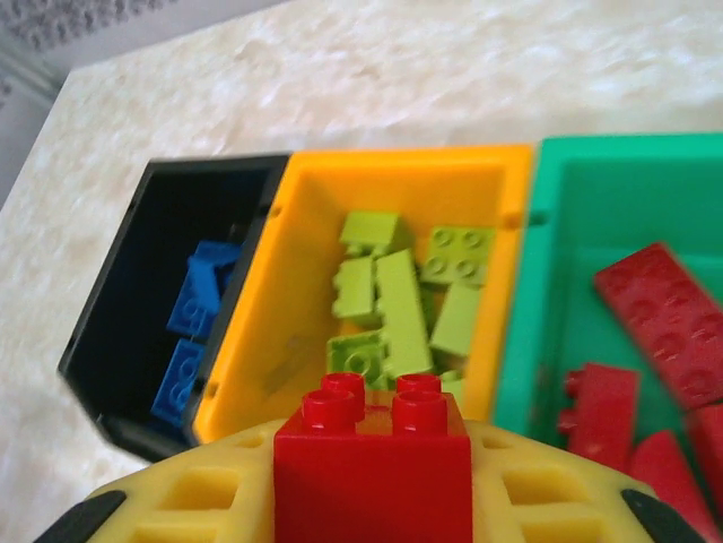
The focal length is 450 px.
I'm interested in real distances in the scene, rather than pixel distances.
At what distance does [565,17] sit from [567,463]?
30.1 centimetres

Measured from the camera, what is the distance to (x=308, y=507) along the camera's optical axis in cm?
6.7

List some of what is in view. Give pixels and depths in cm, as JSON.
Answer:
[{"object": "orange-yellow bin", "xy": [272, 294], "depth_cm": 21.3}, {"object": "green bin", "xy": [588, 216], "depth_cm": 19.2}, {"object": "black bin", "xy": [148, 260], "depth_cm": 28.8}]

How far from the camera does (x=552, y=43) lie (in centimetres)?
27.6

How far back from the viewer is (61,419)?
360 mm

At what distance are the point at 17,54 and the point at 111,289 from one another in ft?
1.799

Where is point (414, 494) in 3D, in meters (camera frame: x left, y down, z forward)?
(-0.008, 0.032, 0.066)

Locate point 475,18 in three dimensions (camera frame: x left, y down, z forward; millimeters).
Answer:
(-81, -183, 313)

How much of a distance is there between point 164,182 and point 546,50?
0.843 feet

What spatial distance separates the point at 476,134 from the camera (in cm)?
27.8

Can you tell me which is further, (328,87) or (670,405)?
(328,87)

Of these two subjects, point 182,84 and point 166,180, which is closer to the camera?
point 166,180

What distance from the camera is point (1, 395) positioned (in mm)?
411

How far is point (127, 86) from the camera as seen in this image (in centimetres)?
52.5

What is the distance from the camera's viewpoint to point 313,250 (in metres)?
0.237

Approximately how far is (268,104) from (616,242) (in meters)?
0.300

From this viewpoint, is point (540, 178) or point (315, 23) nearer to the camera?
point (540, 178)

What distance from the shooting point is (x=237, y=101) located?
1.341 feet
